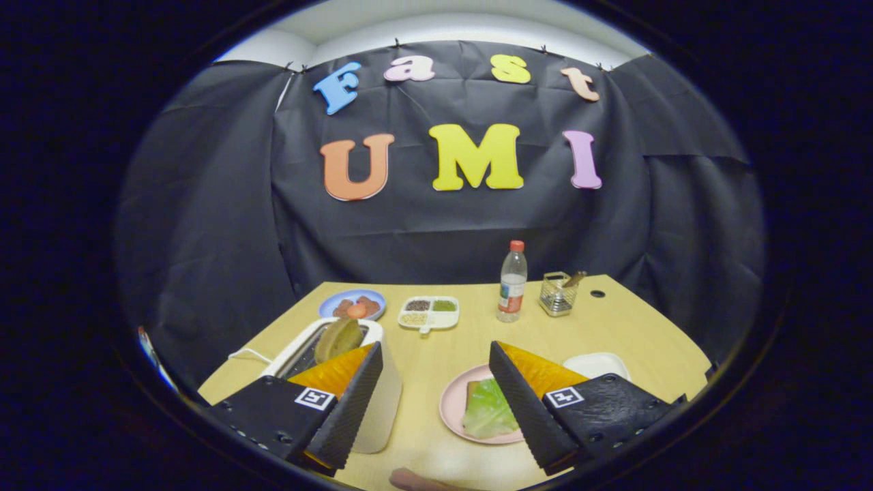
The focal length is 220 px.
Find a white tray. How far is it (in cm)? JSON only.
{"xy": [438, 319], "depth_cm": 51.8}
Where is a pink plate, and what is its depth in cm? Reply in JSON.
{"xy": [453, 401], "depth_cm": 26.5}
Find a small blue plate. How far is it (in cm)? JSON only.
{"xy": [350, 295], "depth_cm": 63.1}
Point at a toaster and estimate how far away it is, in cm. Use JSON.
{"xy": [295, 360], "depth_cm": 16.5}
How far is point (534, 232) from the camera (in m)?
0.824
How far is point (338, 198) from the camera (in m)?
0.788
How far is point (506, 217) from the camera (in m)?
0.818
